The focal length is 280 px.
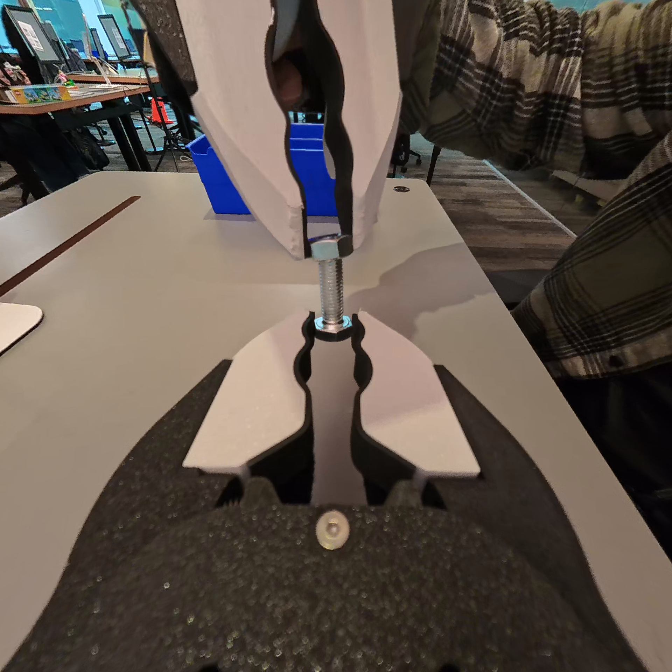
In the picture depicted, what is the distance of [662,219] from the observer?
9.19 inches

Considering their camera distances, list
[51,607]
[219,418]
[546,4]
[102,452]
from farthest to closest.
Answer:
[546,4], [102,452], [219,418], [51,607]

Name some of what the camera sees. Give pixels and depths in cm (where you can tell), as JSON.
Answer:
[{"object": "silver bolt", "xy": [330, 291], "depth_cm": 11.6}, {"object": "hex nut", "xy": [331, 329], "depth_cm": 12.2}, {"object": "grey table", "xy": [145, 291], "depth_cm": 33.6}, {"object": "blue bin", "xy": [225, 182]}]

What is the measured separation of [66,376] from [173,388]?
0.324 ft

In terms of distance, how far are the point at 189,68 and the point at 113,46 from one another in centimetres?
456.4

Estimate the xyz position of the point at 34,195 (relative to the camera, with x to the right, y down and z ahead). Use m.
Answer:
(-1.990, -0.930, 1.860)

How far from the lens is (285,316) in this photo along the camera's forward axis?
0.308 m

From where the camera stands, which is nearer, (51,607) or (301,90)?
(51,607)

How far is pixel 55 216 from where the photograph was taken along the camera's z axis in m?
0.478

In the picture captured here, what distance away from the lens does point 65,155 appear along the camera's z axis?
2.119 metres

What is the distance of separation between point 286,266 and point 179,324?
154 millimetres

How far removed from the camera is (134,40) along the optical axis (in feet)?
8.810

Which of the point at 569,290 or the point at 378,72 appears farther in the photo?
the point at 569,290

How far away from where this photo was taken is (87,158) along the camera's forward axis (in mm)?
2567

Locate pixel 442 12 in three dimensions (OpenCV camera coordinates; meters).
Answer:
(0.074, -0.224, 0.195)

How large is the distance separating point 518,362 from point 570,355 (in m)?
0.109

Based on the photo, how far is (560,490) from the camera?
189mm

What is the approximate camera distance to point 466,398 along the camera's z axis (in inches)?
3.23
